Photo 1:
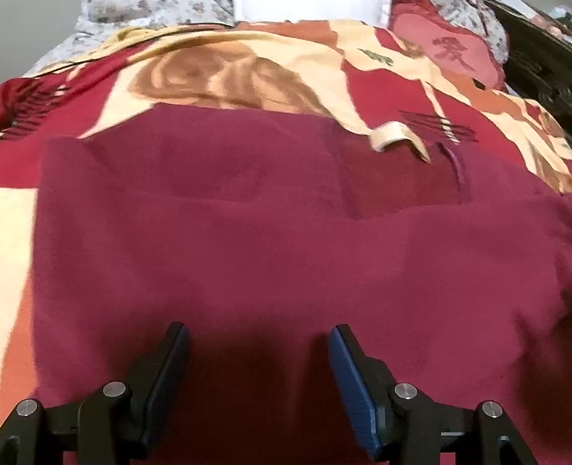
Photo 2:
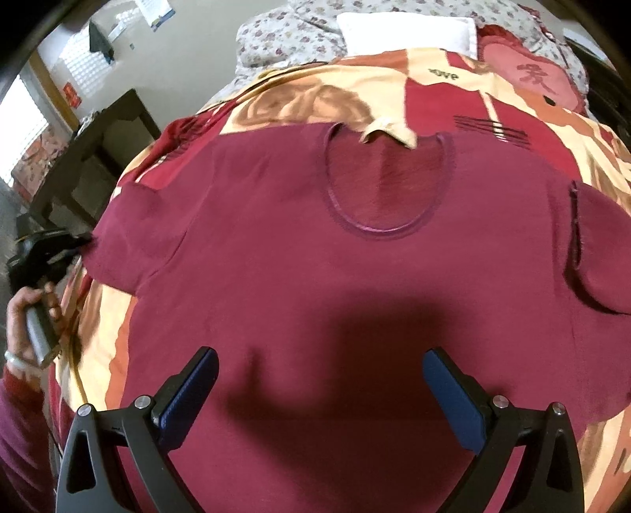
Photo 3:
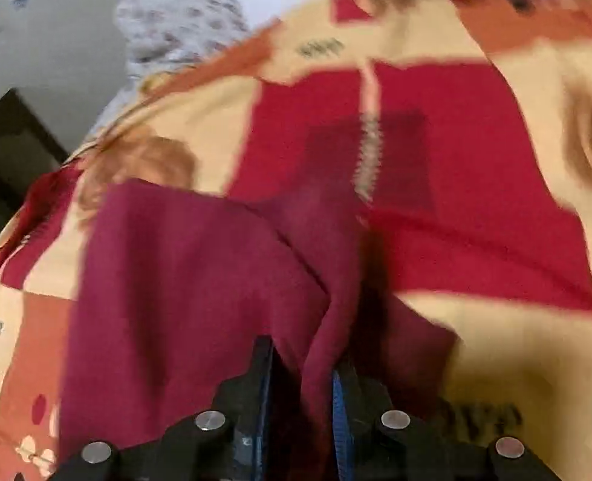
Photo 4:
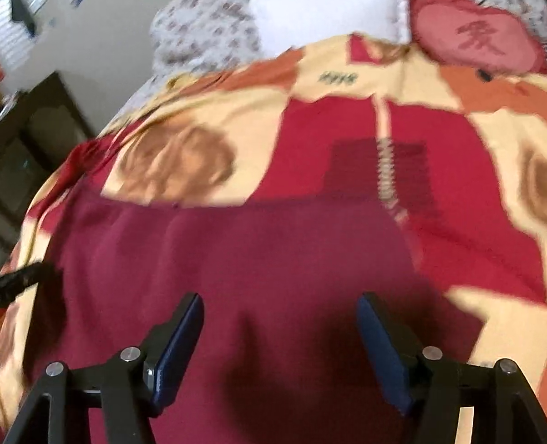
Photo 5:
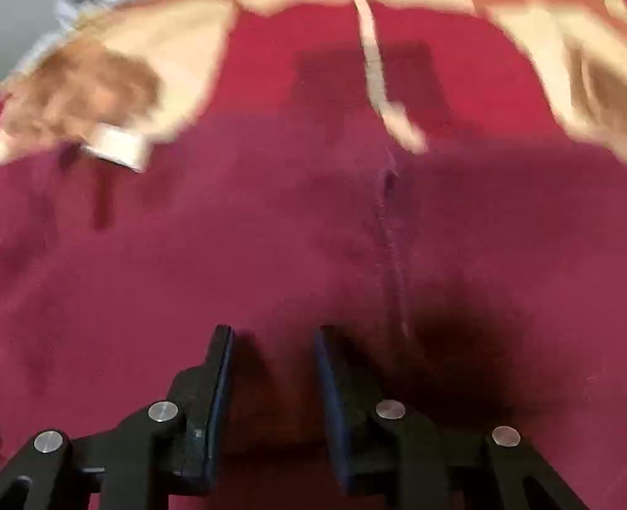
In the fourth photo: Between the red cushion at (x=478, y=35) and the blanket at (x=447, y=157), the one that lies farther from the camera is the red cushion.
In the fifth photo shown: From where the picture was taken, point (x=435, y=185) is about 4.7in away.
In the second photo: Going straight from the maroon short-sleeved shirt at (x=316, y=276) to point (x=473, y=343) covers 4.2in.
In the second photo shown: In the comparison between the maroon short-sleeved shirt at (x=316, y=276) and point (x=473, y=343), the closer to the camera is point (x=473, y=343).
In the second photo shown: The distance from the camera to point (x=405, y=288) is 5.5in.
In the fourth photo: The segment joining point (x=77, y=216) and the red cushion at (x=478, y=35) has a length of 33.2in.
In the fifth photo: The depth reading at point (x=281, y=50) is 11.5in.
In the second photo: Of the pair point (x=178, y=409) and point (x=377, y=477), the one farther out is point (x=377, y=477).
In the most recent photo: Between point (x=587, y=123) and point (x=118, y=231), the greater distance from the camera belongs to point (x=587, y=123).
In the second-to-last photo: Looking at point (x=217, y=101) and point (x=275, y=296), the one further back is point (x=217, y=101).
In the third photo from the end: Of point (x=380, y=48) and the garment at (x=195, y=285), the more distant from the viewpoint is point (x=380, y=48).
